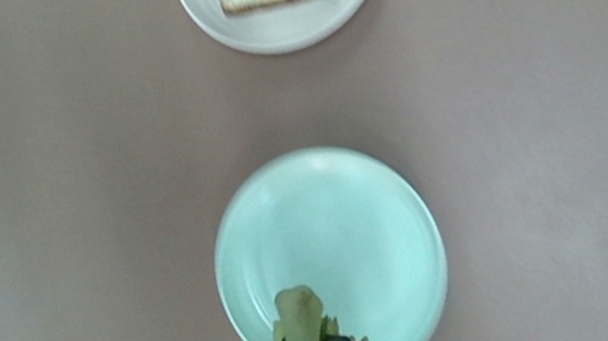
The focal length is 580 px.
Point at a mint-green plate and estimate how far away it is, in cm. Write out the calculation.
Position in the image: (385, 234)
Endpoints: (219, 232), (447, 276)
Apparent size = sqrt((447 - 219)**2 + (276 - 232)**2) = 232 px
Physical size ~ 19.9 cm
Depth = focal length * physical size / apparent size = 580 * 19.9 / 232 = 49.8 cm
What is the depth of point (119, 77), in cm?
55.9
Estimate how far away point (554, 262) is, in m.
0.48
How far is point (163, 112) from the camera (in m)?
0.55
